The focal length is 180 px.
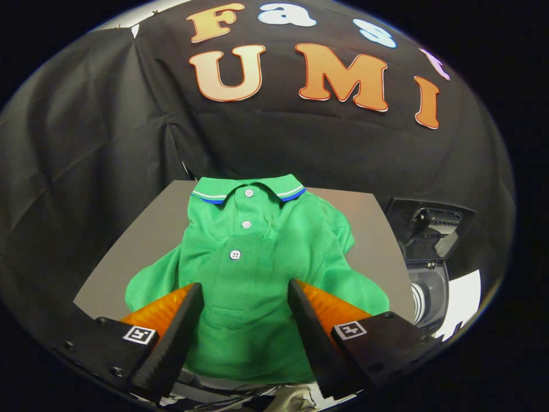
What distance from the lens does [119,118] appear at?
0.412 metres

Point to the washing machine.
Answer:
(431, 286)

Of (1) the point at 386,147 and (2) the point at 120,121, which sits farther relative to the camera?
(1) the point at 386,147

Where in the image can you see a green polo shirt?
[251,252]

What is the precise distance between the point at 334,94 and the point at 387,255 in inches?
27.43

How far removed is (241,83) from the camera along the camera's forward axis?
0.575 meters

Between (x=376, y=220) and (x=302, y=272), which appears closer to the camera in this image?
(x=302, y=272)

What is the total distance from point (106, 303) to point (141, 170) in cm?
67.4

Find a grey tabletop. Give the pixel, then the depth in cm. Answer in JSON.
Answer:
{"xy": [142, 240], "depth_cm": 22.3}

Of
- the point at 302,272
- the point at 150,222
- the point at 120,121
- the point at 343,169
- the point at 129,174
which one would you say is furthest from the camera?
the point at 343,169

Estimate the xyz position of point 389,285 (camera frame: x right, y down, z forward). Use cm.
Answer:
(16.0, 11.7, 18.4)

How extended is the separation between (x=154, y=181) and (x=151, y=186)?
0.032m

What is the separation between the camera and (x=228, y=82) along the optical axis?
570 millimetres

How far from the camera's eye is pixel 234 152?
0.834 meters

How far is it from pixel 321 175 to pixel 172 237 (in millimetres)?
743

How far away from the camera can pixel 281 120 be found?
27.45 inches

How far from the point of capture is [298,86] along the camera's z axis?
22.71 inches

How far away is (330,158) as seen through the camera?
77.8cm

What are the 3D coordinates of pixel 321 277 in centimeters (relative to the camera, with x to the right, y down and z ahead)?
(4.5, 7.3, 15.3)

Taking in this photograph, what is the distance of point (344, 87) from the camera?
21.39 inches
